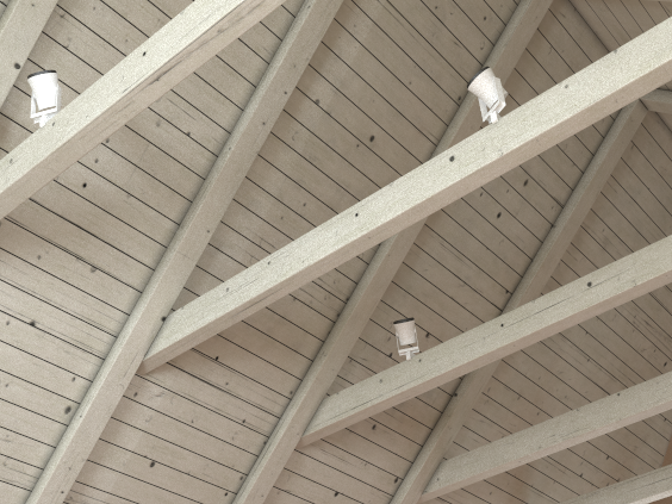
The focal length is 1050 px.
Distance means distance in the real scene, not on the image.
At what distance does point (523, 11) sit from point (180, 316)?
1.27 metres

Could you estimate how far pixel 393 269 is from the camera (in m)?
2.95

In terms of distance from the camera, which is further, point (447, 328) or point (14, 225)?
point (447, 328)

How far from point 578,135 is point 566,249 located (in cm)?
36

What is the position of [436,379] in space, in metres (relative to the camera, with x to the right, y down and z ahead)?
(0.26, 0.33, 2.72)

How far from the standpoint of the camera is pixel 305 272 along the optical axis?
229 cm

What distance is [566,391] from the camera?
368cm

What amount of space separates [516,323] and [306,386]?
0.61 metres

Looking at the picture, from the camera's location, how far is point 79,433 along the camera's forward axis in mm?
2447

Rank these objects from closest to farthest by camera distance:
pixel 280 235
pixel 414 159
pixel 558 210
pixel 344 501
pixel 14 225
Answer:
pixel 14 225
pixel 280 235
pixel 414 159
pixel 344 501
pixel 558 210

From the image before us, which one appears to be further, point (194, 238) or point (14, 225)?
point (194, 238)

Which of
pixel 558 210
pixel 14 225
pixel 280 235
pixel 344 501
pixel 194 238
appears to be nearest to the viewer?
pixel 14 225

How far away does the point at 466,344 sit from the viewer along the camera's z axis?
269 centimetres

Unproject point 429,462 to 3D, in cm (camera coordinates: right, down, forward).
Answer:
(30, 66, 328)

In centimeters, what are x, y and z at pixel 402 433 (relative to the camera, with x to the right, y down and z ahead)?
(21, 56, 322)

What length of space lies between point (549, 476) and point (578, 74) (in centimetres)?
210

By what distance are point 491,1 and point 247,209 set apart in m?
0.89

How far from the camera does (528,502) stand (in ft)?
12.3

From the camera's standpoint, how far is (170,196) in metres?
2.49

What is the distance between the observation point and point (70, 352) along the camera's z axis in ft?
7.96

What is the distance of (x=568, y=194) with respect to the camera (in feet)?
11.1

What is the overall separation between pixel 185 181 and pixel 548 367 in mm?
1619

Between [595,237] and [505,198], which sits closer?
[505,198]
